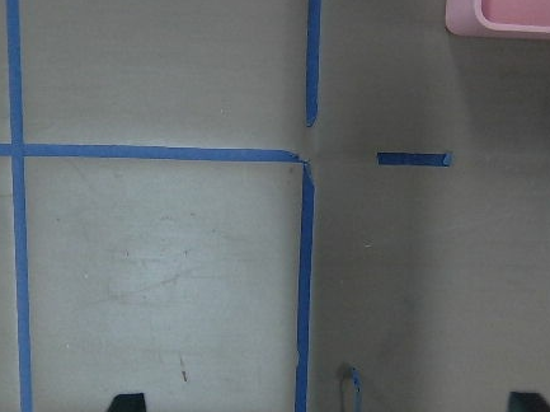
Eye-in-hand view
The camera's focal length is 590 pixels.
closer to camera: pixel column 546, row 355 or pixel column 511, row 407? Closer: pixel column 511, row 407
Work out how far pixel column 137, row 190 is from the camera's viewpoint. Around 49.2 cm.
distance camera pixel column 478, row 232 Close to 49.5 cm.
Taking depth into account, what's the distance between pixel column 206, row 337 and pixel column 546, row 355? It comes to 29.7 cm.
Distance of pixel column 474, row 104 from the lens? Looks like 47.7 cm.
Q: distance between pixel column 478, row 232 and pixel column 137, row 190? I'd say 28.8 cm.
